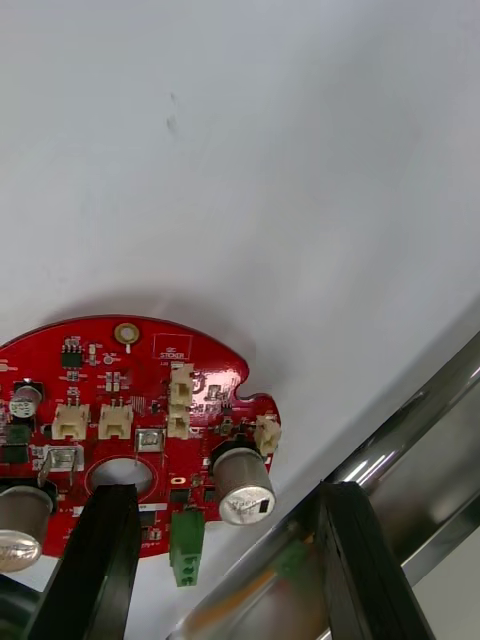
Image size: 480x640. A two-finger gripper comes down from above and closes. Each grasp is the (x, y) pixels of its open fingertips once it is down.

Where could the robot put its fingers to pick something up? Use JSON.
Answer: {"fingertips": [[92, 461], [94, 374]]}

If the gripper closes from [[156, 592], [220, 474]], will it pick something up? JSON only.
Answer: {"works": false, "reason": "blocked"}

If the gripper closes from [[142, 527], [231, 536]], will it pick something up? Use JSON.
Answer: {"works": true}

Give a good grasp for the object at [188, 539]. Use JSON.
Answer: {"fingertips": [[136, 535], [231, 541]]}

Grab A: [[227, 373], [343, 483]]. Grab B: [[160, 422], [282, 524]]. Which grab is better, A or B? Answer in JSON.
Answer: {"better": "B", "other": "slips"}

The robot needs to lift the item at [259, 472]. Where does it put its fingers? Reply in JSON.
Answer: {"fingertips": [[179, 449], [302, 462]]}

